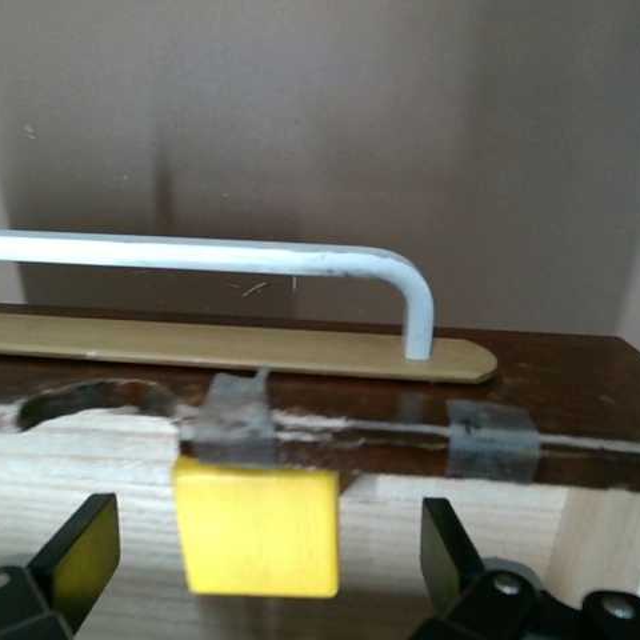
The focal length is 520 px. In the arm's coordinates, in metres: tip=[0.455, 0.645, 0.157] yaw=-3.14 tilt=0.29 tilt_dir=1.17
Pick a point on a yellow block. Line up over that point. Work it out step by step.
Yellow block: at (259, 527)
Where the gripper would land: (274, 509)
Gap right in the picture ≈ -0.002 m
Gap up in the picture ≈ 0.004 m
Picture right, in the arm's axes = (cos(yaw), sin(yaw)) = (cos(-3.14), sin(-3.14)) = (-1.000, -0.002)
Picture up, in the arm's axes = (-sin(yaw), cos(yaw)) = (0.002, -1.000)
Move = gap right × picture right + gap up × picture up = -0.002 × (-1.000, -0.002) + 0.004 × (0.002, -1.000) = (0.002, -0.004) m
Goal = tip + move = (0.455, 0.645) + (0.002, -0.004) = (0.457, 0.641) m
Length of the move = √(0.002² + (-0.004)²) = 0.004 m
Lined up to begin with (within 0.02 m)? 0.004 < 0.02, so yes
